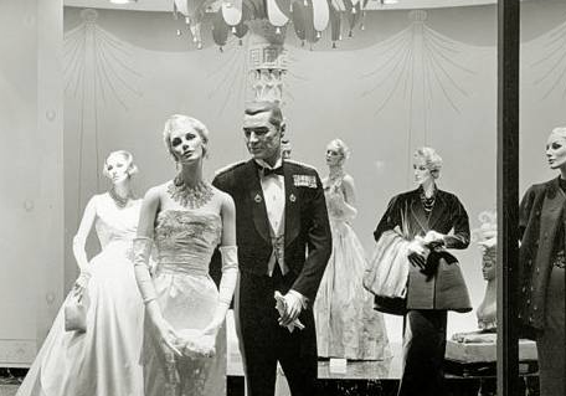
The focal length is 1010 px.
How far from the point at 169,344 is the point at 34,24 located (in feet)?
14.5

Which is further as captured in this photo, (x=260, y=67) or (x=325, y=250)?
(x=260, y=67)

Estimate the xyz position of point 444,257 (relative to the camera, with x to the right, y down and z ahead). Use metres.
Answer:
(0.89, 0.33, 5.60)

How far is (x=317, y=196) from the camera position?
12.8ft

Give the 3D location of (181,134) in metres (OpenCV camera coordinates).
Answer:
(-0.36, -0.22, 3.59)

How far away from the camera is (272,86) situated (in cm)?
496

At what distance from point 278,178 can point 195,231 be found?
1.43ft

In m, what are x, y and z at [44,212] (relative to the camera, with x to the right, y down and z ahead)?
(-1.78, 0.11, 7.50)

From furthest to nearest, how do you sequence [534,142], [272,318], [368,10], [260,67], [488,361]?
[368,10], [488,361], [260,67], [272,318], [534,142]

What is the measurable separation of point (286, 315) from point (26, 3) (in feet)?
14.2

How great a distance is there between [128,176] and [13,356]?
2382 millimetres

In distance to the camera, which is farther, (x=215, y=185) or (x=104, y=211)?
(x=104, y=211)

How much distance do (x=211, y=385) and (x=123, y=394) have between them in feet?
6.44

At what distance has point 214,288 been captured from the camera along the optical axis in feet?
11.9

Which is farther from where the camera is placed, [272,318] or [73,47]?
[73,47]

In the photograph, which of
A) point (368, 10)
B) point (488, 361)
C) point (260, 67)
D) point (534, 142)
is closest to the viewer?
point (534, 142)

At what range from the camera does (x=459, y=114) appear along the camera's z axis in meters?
7.50

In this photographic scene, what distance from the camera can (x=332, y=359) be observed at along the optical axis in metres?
6.87

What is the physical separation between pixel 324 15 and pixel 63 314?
7.05 feet

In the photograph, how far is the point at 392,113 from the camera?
7.76 m

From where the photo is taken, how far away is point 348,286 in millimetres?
6906

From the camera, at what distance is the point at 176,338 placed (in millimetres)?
3461

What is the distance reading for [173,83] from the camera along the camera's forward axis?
7408mm
